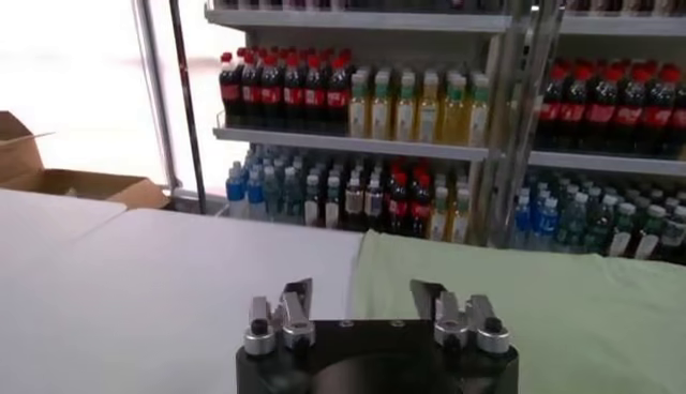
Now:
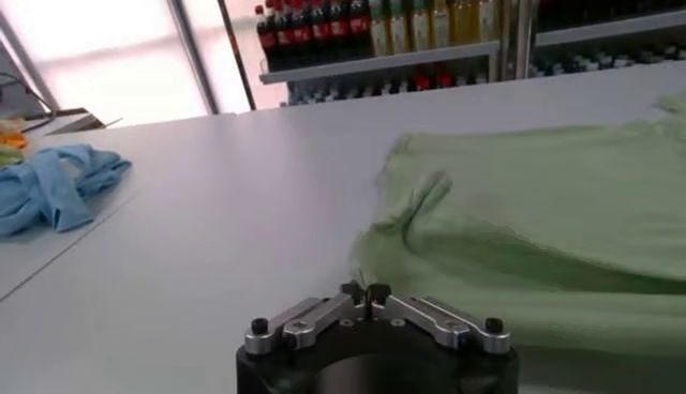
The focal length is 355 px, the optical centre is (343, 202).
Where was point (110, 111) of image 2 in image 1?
[46, 122]
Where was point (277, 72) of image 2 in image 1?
[234, 129]
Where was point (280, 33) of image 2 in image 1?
[245, 88]
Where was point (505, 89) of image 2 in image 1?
[513, 272]
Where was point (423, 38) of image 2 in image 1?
[406, 128]
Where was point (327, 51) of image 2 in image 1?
[296, 119]
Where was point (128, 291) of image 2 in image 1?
out of view
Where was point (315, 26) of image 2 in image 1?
[287, 89]
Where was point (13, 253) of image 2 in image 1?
out of view
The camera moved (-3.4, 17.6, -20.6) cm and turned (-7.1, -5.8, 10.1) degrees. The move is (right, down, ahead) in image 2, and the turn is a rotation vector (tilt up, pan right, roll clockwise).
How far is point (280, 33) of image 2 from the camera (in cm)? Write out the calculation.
Match in image 1: (245, 88)
Lens distortion: small
With the camera's turn undone = (245, 88) rotated by (7.1, 5.8, -10.1) degrees = (257, 58)
Parallax in y = 58 − 33 = 25 px
Pixels from centre = 58 − 202 = -144 px
Depth = (focal length × move down − pixels from centre × move ahead) / parallax = (355 × 17.6 − (-144) × (-20.6)) / 25 = (6248 − 2966.4) / 25 = 3281.6 / 25 = 131.3 cm
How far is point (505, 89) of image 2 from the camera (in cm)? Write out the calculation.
Match in image 1: (513, 272)
Lens distortion: small
With the camera's turn undone = (513, 272) rotated by (7.1, 5.8, -10.1) degrees = (563, 195)
Parallax in y = 195 − 89 = 106 px
Pixels from centre = 195 − 202 = -7 px
Depth = (focal length × move down − pixels from centre × move ahead) / parallax = (355 × 17.6 − (-7) × (-20.6)) / 106 = (6248 − 144.2) / 106 = 6103.8 / 106 = 57.6 cm
